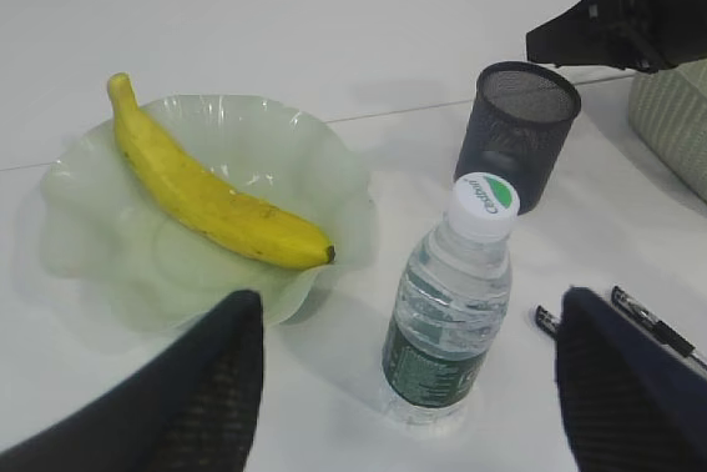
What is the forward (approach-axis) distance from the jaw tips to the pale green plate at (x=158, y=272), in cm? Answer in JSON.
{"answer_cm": 27.2}
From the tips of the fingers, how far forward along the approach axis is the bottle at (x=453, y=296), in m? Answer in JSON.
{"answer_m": 0.157}
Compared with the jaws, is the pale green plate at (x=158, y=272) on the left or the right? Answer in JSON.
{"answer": "left"}
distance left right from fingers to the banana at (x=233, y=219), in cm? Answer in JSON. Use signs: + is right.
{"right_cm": -12.1}
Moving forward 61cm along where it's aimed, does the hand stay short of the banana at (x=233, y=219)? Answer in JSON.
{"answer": false}
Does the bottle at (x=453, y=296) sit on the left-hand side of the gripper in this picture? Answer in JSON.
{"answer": false}
